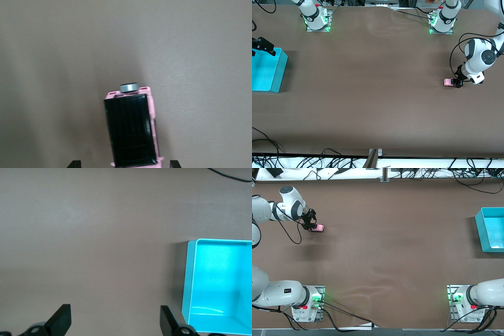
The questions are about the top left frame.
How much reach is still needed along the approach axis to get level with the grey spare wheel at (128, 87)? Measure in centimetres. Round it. approximately 1 centimetre
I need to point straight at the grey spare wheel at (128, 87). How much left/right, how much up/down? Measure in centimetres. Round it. 0 centimetres to the right, 8 centimetres up
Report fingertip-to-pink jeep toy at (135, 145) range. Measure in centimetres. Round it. approximately 2 centimetres
